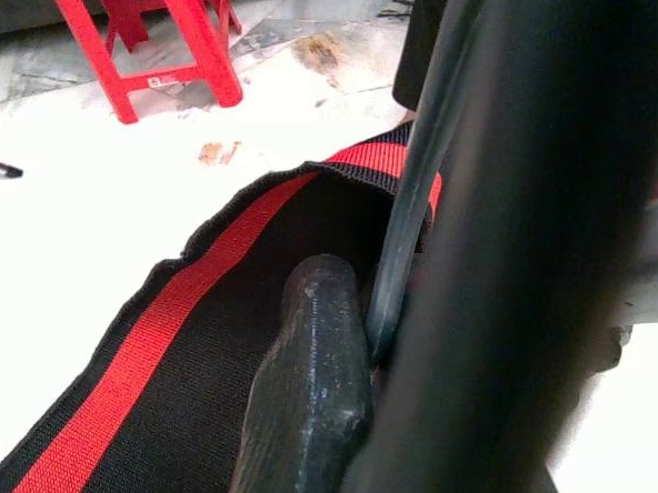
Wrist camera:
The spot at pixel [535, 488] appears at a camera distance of 0.056 metres.
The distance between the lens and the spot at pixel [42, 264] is 0.948 metres.
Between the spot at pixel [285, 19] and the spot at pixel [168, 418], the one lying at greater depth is the spot at pixel [285, 19].
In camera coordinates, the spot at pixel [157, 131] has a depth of 1.085 metres.
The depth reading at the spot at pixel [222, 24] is 1.083 metres.
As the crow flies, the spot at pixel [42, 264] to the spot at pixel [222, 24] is 0.691 metres.
